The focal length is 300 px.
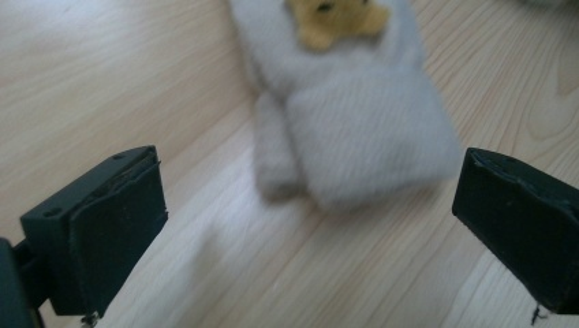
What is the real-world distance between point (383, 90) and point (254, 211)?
79 mm

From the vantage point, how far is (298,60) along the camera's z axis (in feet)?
0.407

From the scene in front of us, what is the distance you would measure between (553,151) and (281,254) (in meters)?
0.166

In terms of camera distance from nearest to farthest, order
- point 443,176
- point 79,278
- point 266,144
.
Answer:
point 79,278, point 443,176, point 266,144

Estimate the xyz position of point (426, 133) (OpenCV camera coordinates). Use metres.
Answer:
(0.058, -0.013, 0.125)

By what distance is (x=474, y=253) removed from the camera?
0.142 meters

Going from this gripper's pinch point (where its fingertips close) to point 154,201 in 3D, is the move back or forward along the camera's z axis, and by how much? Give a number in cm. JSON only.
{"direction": "back", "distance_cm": 3.3}

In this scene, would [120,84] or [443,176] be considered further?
[120,84]

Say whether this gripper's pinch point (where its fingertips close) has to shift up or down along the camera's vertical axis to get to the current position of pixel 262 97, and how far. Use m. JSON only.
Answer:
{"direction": "up", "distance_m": 0.035}

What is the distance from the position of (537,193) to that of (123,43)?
0.202 meters

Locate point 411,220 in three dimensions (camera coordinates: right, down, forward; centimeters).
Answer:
(6.0, 2.8, 14.6)

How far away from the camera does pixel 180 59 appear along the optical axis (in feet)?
0.564

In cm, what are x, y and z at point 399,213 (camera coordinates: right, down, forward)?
(5.4, 2.5, 14.7)

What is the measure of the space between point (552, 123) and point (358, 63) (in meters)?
0.139

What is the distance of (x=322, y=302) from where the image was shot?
0.422 ft

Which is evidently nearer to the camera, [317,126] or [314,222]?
[317,126]

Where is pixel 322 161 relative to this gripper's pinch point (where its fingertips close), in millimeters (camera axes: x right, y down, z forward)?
(3, -3, 8)

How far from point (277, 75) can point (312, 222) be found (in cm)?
6.9

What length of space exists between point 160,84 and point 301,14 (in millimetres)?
89

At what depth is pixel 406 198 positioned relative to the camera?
0.150m

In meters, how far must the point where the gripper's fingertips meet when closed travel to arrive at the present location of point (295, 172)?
0.026

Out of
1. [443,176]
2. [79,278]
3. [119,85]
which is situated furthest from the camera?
[119,85]

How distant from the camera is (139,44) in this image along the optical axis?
0.570 feet

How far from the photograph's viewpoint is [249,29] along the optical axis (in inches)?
5.45

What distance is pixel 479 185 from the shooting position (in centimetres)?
7.6

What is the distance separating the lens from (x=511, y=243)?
0.225 feet
